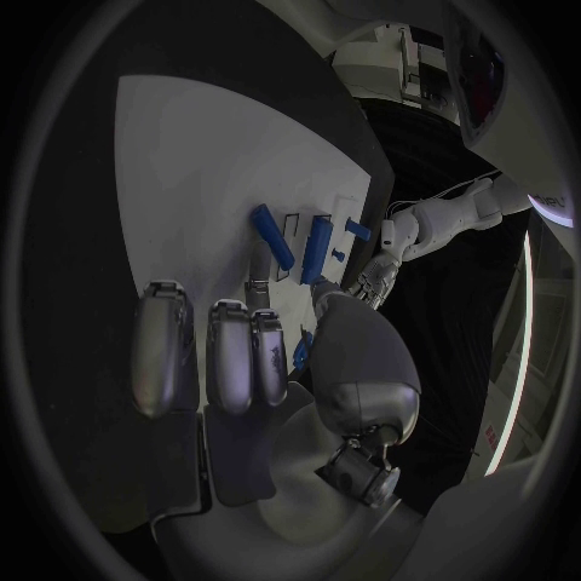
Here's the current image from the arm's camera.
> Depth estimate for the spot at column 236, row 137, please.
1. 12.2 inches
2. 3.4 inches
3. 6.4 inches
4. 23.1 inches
2. 3.4 inches
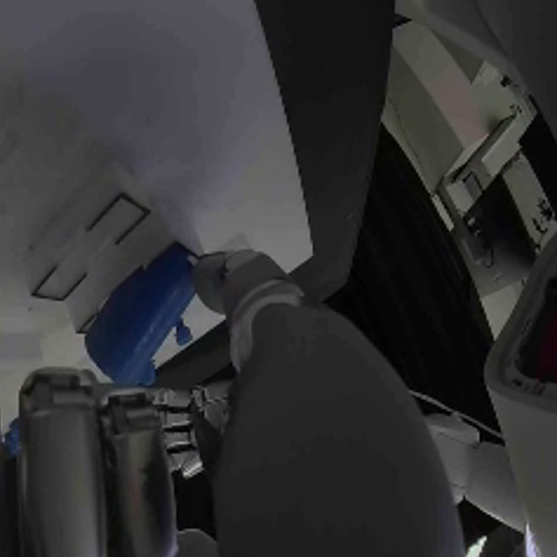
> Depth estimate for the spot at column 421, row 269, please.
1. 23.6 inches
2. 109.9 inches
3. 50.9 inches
3. 50.9 inches
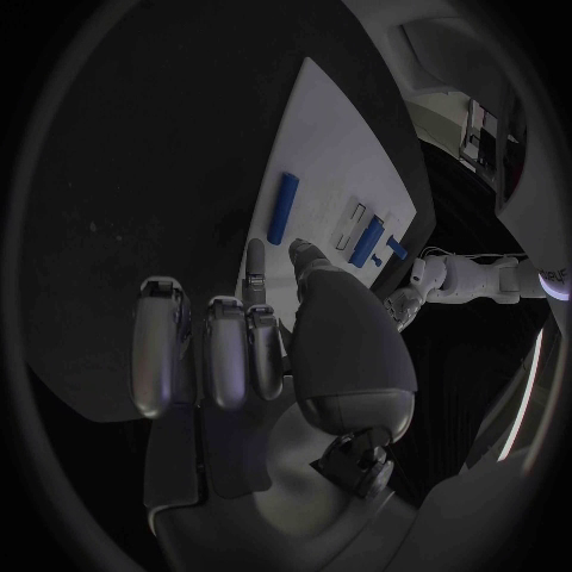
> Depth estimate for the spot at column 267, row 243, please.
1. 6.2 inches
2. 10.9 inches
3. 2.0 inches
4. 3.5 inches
1. 6.2 inches
